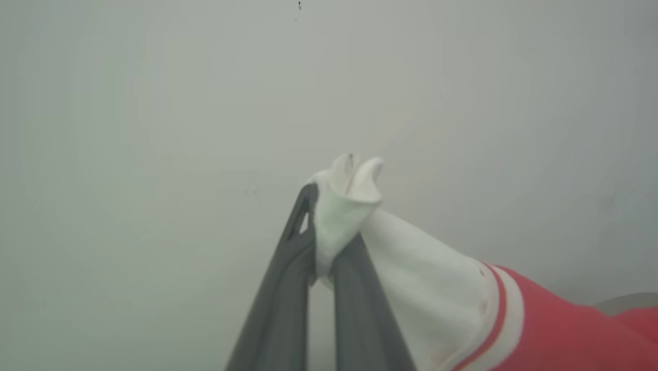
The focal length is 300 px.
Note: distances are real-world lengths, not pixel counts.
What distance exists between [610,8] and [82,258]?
925 mm

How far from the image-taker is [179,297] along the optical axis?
0.476 meters

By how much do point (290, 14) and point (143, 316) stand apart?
0.502m

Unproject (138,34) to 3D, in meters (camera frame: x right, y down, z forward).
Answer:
(-0.235, -0.185, 0.358)

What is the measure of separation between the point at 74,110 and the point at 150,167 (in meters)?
0.113

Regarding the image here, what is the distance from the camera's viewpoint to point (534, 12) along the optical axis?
0.447m

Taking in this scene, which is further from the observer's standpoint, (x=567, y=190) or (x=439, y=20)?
(x=567, y=190)

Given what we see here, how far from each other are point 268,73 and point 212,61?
0.073 m

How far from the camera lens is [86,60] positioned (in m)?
0.357

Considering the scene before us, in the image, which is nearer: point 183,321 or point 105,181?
point 105,181

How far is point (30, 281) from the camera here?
43.1 cm

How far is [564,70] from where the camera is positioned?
47.2 cm

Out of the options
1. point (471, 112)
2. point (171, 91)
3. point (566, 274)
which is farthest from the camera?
point (566, 274)

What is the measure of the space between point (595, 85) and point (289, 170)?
551mm

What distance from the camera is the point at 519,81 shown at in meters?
0.466

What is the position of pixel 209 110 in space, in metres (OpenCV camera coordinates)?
(-0.159, -0.100, 0.399)

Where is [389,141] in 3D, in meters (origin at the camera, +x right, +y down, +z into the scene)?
(0.092, -0.068, 0.456)

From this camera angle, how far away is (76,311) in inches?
18.00

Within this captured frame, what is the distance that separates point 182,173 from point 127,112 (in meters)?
0.102

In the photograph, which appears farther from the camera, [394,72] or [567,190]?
[567,190]

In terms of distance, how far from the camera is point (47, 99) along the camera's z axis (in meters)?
0.363

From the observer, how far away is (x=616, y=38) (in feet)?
1.534

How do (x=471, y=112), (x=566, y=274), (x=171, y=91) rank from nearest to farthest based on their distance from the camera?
(x=171, y=91) < (x=471, y=112) < (x=566, y=274)
